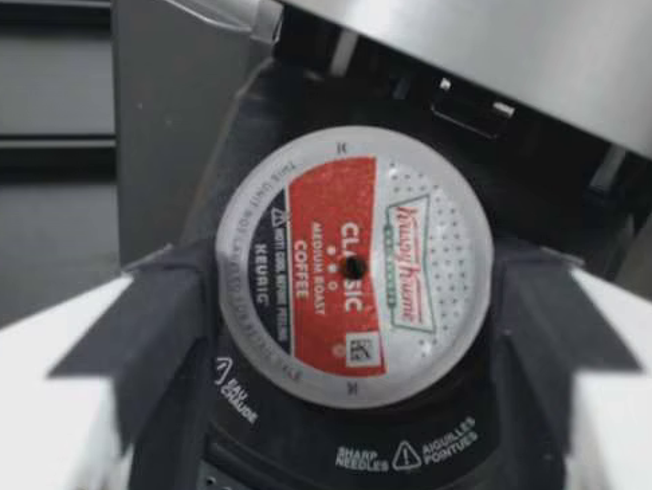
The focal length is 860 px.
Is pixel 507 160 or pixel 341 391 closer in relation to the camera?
pixel 341 391

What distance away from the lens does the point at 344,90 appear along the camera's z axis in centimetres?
19.8

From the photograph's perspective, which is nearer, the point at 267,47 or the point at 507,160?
the point at 507,160

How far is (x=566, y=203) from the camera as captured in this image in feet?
0.63

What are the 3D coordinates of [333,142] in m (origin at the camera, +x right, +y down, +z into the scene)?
(0.001, -0.014, 0.120)

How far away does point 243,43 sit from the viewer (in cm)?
24.5

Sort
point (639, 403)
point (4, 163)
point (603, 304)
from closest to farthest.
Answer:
point (639, 403)
point (603, 304)
point (4, 163)

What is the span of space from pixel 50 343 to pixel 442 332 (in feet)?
0.19

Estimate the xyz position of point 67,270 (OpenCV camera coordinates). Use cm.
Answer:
(-15.4, 1.5, 51.4)

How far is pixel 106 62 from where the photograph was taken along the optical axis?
25.23 inches

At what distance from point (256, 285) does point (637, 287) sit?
0.545ft

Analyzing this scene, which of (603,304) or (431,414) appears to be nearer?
(603,304)

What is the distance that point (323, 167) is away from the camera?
0.394 feet

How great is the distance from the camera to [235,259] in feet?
0.40

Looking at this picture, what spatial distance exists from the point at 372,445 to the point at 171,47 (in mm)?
139

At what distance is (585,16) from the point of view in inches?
5.66

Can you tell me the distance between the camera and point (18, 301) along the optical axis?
0.49m

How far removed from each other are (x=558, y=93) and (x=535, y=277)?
0.191ft

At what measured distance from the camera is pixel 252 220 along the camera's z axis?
0.400 ft

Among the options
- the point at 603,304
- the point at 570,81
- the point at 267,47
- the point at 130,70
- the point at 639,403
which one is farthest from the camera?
the point at 130,70

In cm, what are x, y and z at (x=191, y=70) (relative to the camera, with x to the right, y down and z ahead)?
(-4.1, -5.3, 26.1)

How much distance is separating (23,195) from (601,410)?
0.53m
